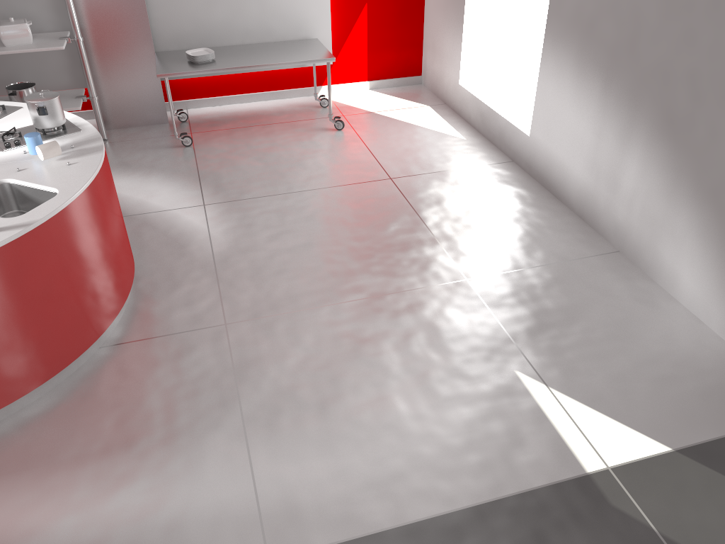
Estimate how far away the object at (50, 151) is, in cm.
333.7
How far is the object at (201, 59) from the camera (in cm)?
559.0
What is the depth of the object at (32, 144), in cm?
339.6
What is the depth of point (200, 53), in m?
5.557
